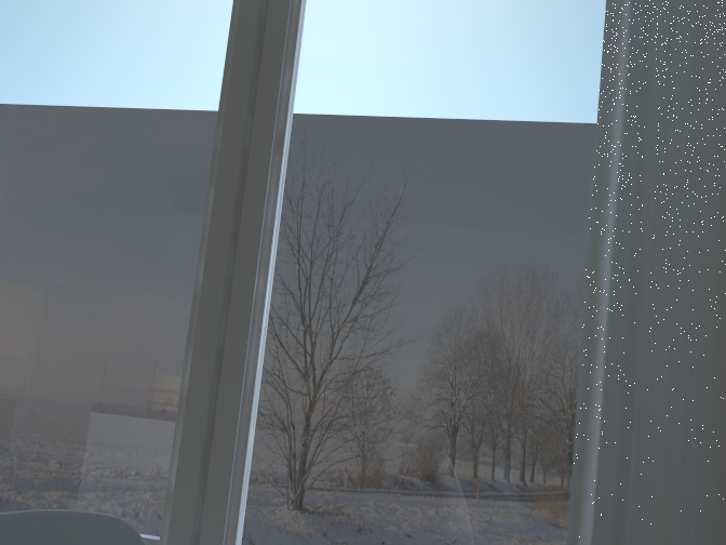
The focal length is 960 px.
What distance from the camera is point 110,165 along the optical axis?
109 inches

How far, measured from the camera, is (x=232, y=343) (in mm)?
2582

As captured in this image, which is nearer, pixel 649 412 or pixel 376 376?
pixel 649 412

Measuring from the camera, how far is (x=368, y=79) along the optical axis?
2.67 metres

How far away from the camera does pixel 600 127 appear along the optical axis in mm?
2413

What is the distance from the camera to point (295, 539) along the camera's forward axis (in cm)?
250

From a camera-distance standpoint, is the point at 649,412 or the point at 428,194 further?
the point at 428,194

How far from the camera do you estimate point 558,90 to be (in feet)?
8.40

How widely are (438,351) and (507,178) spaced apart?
493 millimetres

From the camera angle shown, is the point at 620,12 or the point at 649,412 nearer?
the point at 649,412

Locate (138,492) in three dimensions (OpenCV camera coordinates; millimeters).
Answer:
(-606, 592, 2597)

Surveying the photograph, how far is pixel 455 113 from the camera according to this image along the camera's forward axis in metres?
2.60

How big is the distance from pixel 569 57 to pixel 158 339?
1364mm

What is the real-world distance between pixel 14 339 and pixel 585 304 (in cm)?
160

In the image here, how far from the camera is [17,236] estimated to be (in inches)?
110

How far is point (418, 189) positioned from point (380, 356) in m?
0.46

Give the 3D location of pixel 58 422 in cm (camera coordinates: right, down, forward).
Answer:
(-85, 42, 267)

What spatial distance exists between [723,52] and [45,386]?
6.56ft

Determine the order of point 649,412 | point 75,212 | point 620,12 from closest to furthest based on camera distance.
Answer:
1. point 649,412
2. point 620,12
3. point 75,212

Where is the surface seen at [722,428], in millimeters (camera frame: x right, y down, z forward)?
(784, 339, 2151)

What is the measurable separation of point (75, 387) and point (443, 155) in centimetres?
122

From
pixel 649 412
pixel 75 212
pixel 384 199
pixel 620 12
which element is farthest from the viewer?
pixel 75 212

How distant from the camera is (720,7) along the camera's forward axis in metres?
2.35
